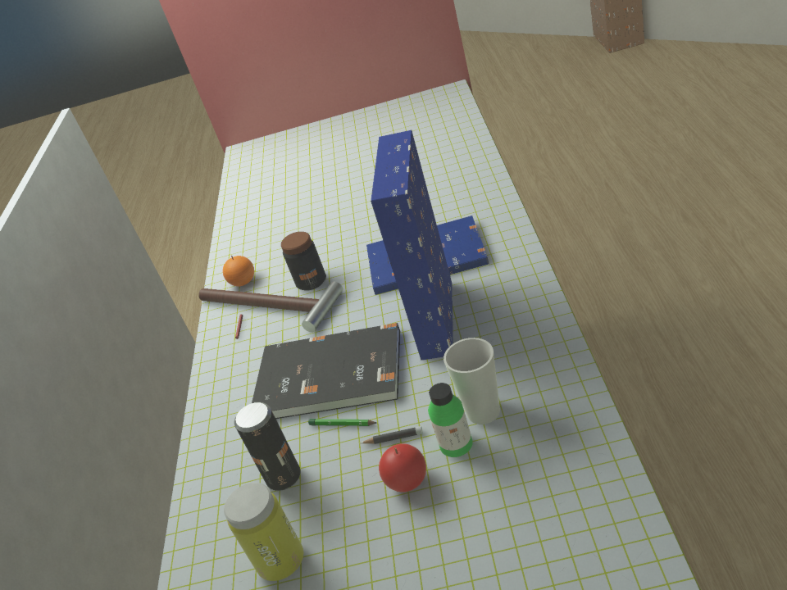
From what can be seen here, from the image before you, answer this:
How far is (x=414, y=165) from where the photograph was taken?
1.207 m

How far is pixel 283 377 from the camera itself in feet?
4.298

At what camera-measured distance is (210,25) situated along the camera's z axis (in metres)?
1.948

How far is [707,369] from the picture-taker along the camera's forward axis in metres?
2.336

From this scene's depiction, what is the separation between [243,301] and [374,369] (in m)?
0.368

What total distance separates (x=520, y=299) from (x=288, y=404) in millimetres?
419

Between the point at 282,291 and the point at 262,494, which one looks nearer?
the point at 262,494

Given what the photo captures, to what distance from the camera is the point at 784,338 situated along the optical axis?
2354mm

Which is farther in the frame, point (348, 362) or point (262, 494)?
point (348, 362)

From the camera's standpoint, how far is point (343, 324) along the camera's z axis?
4.628 feet

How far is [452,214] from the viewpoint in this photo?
1.601 m

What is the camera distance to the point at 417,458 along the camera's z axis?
1065 millimetres

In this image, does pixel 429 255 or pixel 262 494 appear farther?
pixel 429 255

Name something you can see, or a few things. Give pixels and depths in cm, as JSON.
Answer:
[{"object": "box", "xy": [413, 242], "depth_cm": 114.6}, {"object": "hammer", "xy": [280, 302], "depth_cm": 147.4}]

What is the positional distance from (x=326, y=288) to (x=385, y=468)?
48.3 cm

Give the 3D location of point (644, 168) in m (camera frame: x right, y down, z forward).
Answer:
(1.013, -0.511, 3.239)

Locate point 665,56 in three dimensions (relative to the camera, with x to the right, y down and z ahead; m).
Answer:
(1.343, -1.181, 3.969)

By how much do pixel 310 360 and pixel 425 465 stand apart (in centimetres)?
33.2
